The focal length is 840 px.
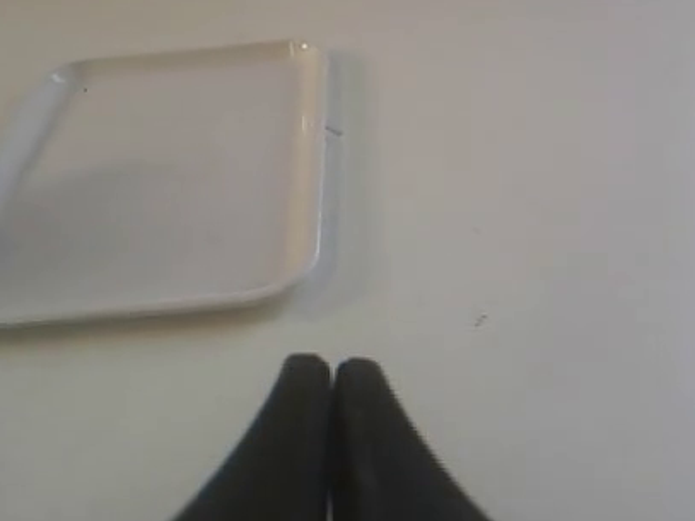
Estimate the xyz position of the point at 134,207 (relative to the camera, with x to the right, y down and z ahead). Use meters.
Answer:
(-0.111, -0.027, 0.434)

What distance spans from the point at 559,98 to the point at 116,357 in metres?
0.273

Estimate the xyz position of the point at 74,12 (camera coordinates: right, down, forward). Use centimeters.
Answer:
(-21.9, -19.8, 66.0)

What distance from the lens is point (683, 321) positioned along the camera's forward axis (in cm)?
32.7

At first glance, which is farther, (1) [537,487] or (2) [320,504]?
(1) [537,487]

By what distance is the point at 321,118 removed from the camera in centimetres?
47.5

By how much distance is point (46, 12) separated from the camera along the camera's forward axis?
668 millimetres

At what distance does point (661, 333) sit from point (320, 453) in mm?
262

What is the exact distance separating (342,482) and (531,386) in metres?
0.229

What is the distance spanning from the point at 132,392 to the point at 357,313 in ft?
0.312

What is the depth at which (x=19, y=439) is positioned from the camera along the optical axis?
1.067 feet

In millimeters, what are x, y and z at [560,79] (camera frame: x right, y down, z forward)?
(122, -104, 479)

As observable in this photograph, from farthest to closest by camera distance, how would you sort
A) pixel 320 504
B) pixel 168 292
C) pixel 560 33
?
pixel 560 33
pixel 168 292
pixel 320 504

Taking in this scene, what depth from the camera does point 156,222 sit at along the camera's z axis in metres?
0.421

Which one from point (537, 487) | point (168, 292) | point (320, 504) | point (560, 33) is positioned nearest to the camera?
point (320, 504)

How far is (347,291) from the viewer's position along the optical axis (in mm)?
365

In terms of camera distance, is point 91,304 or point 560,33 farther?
point 560,33

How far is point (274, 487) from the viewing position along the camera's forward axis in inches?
3.25

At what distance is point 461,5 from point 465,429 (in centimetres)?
36.2

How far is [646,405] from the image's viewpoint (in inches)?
11.81

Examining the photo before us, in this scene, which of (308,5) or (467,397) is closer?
(467,397)

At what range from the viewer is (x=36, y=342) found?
1.200 ft

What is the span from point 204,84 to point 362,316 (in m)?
0.247
